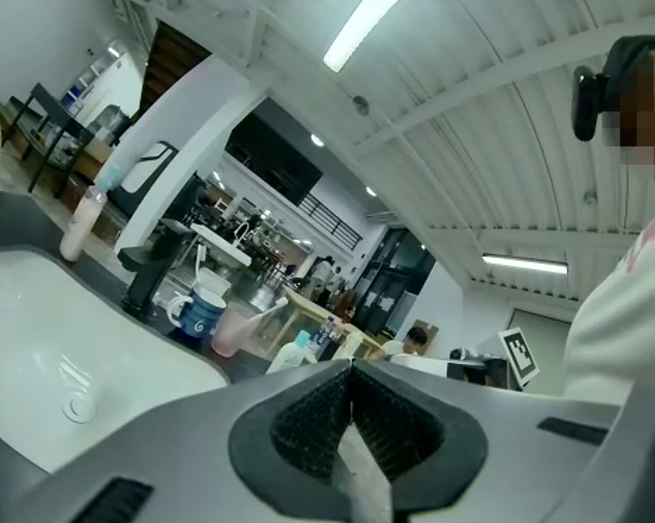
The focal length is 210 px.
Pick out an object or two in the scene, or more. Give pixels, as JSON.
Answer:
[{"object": "sink", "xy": [10, 343]}]

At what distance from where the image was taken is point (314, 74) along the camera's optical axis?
1.887 metres

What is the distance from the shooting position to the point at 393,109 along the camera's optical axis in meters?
1.785

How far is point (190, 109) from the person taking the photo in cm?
211.6

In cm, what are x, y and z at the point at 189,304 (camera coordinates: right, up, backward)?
(-25.8, -8.1, -35.7)

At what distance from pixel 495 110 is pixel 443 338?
13.414 ft

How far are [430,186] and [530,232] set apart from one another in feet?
4.514

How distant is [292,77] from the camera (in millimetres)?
2081

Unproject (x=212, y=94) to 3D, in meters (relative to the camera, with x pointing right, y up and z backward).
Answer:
(-1.536, 2.153, -2.141)

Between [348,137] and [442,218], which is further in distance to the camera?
[442,218]

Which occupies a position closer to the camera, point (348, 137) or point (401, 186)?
point (348, 137)

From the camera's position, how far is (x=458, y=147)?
5.527 feet

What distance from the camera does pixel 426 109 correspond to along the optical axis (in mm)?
1410

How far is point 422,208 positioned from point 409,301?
3028mm

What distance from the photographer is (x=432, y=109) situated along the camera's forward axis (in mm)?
1377

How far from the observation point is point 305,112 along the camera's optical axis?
2306mm

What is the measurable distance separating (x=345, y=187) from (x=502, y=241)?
4261mm

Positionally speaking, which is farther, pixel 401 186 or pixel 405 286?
pixel 405 286
